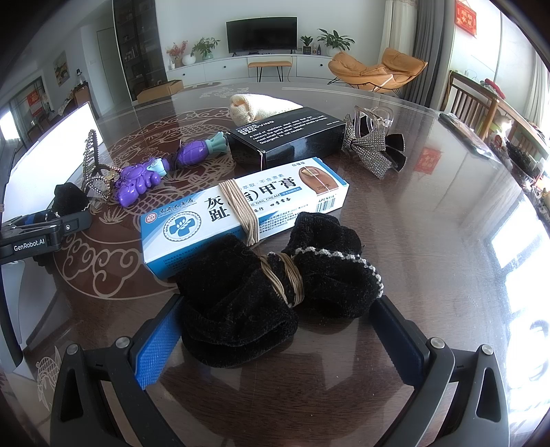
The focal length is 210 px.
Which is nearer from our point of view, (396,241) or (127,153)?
(396,241)

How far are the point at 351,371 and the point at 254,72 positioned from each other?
2.907 m

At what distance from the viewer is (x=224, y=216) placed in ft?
0.402

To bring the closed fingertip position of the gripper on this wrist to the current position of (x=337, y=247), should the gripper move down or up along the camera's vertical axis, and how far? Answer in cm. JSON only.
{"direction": "up", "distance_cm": 3.1}

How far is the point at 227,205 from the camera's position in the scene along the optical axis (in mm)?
128

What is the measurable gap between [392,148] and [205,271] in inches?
8.30

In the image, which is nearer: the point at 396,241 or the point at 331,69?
the point at 396,241

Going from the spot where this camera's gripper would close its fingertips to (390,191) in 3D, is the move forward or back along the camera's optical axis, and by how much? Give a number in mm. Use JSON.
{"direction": "forward", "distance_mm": 44}

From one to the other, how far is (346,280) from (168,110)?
1.485ft

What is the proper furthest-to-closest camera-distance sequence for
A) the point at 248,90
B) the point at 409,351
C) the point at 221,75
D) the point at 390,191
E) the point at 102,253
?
the point at 221,75 → the point at 248,90 → the point at 390,191 → the point at 102,253 → the point at 409,351

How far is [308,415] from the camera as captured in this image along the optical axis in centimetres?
7.9

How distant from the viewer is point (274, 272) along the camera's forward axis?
9.6cm

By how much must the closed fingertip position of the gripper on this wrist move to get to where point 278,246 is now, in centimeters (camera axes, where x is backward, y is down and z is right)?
(-1.1, -3.0, -0.1)

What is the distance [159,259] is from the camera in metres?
0.105

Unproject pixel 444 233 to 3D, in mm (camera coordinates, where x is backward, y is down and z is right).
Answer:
(-144, -2, 146)

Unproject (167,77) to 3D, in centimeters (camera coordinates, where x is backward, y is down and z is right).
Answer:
(-206.0, -227.7, -159.5)

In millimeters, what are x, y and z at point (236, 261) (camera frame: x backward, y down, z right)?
(-99, 12, -20)

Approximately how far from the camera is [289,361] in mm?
97

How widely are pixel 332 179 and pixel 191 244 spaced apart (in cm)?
10.4

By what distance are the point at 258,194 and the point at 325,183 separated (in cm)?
4.7

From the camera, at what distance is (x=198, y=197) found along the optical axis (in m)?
0.132

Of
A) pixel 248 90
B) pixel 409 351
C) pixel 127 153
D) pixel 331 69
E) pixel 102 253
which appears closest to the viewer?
pixel 409 351

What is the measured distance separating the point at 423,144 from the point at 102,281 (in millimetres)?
417

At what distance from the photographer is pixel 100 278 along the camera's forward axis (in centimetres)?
12.3

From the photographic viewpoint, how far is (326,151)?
0.196 m

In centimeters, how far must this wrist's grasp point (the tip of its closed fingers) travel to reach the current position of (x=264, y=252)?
3.0

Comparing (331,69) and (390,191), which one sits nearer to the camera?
(390,191)
